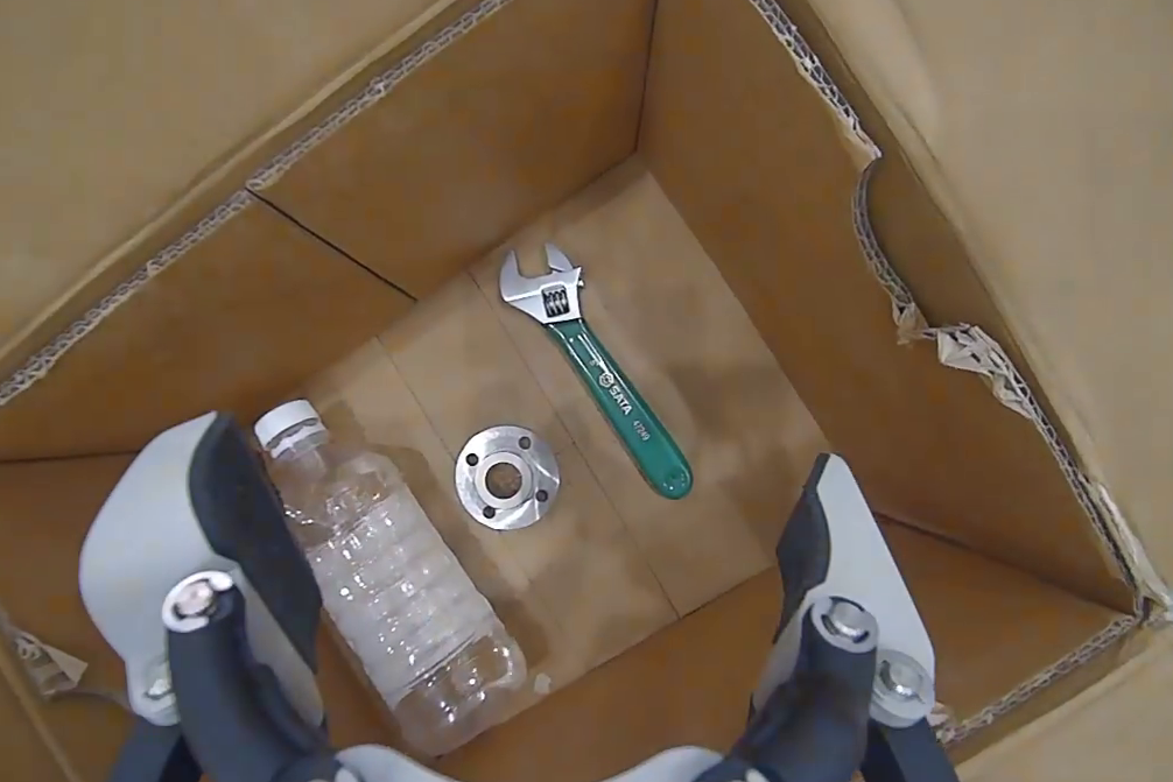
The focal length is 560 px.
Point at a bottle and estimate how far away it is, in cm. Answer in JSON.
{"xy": [390, 590], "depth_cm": 30.1}
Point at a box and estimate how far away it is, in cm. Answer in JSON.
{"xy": [458, 160], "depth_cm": 20.9}
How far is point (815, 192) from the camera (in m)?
0.174
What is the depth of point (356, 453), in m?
0.313
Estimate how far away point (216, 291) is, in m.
0.194
